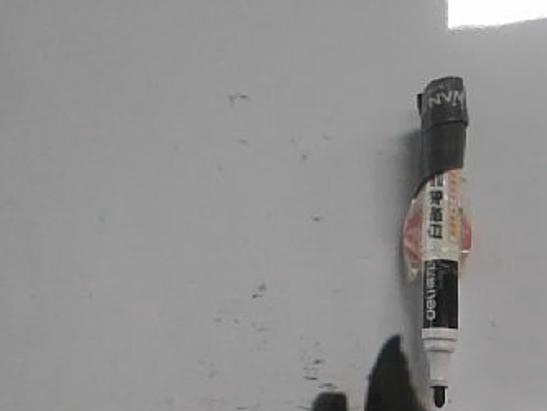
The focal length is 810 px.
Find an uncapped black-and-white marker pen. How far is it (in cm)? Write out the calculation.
Location: (440, 226)
Edge pixels: (427, 361), (448, 78)
Apparent span = √((448 − 427)² + (361 − 78)²) = 284 px
Physical span ≈ 11.8 cm
Depth = focal length × physical span / apparent span = 810 × 11.8 / 284 = 33.7 cm
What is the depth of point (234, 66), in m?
0.375
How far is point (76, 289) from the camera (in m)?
0.349
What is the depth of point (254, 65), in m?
0.375
